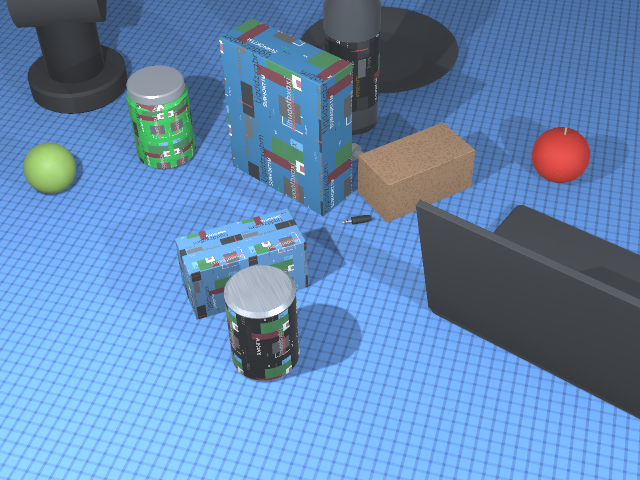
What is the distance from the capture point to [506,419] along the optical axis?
3.129ft

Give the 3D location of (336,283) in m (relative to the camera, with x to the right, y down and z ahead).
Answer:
(0.020, 0.052, 1.097)

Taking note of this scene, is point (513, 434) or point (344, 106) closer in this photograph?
point (513, 434)

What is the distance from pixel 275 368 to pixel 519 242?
351 mm

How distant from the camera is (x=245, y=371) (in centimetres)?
98.8

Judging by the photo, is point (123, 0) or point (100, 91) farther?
point (123, 0)

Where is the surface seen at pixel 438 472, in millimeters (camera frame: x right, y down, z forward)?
(117, 229, 910)

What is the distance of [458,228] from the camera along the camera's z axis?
0.881 metres

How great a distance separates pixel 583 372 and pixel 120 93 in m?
0.794

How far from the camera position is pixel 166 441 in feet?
3.090

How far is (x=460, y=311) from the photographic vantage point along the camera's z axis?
1.013m

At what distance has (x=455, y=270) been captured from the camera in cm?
94.9

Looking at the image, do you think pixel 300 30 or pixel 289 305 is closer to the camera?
pixel 289 305

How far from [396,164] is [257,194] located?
19.1 centimetres

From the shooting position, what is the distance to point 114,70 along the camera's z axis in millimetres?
1369

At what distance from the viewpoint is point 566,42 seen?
1.466 meters

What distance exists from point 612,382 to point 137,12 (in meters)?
1.017
